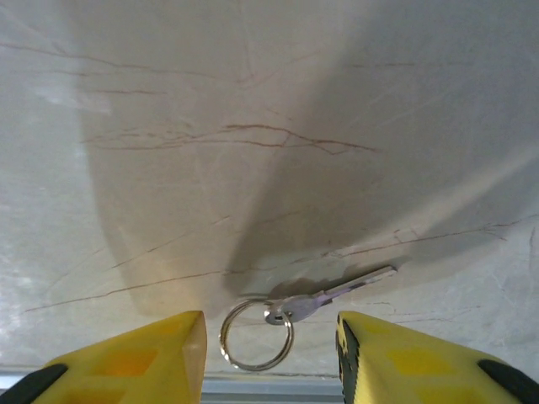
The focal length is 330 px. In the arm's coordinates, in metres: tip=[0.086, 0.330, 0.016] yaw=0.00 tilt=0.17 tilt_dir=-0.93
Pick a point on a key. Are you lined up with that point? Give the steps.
Key: at (328, 295)
Spot straight below the gripper: (269, 316)
Offset right in the image ≈ 0.018 m
Offset up in the image ≈ 0.005 m
Image right, in the arm's axes = (cos(yaw), sin(yaw)) = (cos(0.00), sin(0.00)) = (1.000, 0.000)
Image up, in the arm's axes = (-sin(yaw), cos(yaw)) = (0.000, 1.000)
Move = offset right × image right + offset up × image up = 0.018 × (1.000, 0.000) + 0.005 × (0.000, 1.000) = (0.018, 0.005) m
New position = tip + move = (0.086, 0.330) + (0.018, 0.005) = (0.104, 0.335) m
Length of the move = √(0.018² + 0.005²) = 0.019 m
Lined up (within 0.02 m)? 0.019 < 0.02, so yes
